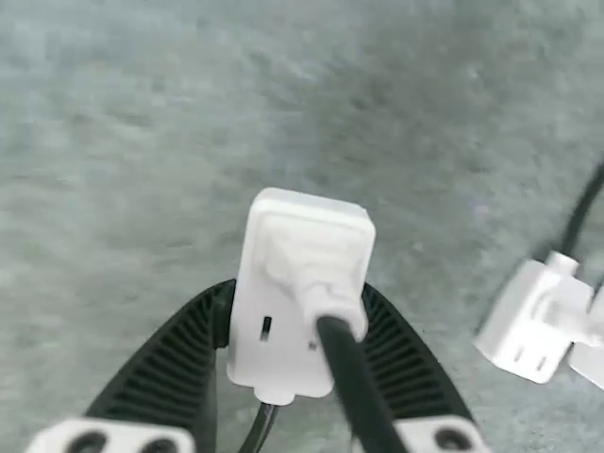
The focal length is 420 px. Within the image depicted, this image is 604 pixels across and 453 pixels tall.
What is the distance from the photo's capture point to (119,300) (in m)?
0.194

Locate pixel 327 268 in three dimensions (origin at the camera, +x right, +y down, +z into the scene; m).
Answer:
(0.004, 0.010, 0.107)

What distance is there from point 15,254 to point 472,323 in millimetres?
212

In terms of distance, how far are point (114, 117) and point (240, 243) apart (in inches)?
2.89

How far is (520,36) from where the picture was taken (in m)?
0.179

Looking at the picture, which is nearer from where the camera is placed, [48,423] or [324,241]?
[324,241]

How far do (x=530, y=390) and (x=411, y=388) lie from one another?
0.553ft

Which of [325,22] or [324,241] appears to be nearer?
[324,241]

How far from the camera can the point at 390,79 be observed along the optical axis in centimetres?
18.0

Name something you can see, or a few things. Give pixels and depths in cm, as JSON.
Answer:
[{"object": "white outlet block", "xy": [302, 256], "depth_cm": 10.8}, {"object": "black-cabled plug", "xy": [327, 316], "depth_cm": 9.0}]

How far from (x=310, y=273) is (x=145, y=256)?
0.113 m

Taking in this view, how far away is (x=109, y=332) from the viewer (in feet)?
0.647

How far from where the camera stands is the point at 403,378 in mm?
92

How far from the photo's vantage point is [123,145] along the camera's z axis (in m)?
0.179

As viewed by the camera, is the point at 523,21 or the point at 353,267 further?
the point at 523,21

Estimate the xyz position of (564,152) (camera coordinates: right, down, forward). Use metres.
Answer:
(0.113, -0.033, 0.191)

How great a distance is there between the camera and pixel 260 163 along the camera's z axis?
18.4 centimetres

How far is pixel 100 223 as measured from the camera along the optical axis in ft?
0.609
